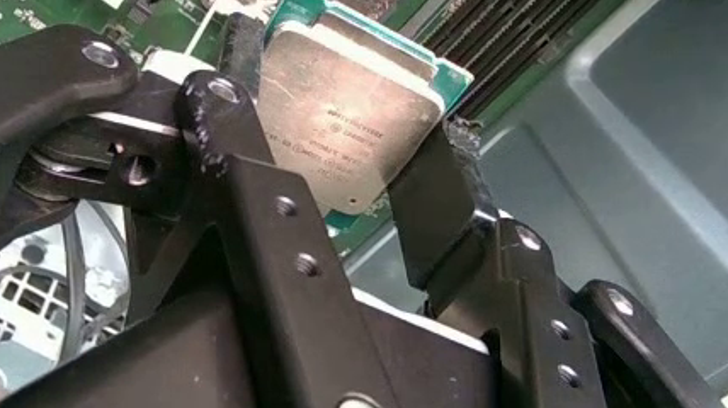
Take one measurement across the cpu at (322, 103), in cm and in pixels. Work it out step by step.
Actual size ≈ 3.9 cm
Opposite edges: (261, 69), (411, 154)
Size in the image = √((411 − 261)² + (154 − 69)²) = 172 px
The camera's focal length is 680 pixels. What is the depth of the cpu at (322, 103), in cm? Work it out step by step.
Distance = focal length × actual size ÷ size in the image = 680 × 3.9 ÷ 172 = 15.4 cm
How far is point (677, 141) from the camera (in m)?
0.202
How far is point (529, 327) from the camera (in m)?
0.095
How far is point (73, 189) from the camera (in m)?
0.109
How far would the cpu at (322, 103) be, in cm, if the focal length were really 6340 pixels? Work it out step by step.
Distance = focal length × actual size ÷ size in the image = 6340 × 3.9 ÷ 172 = 143.8 cm
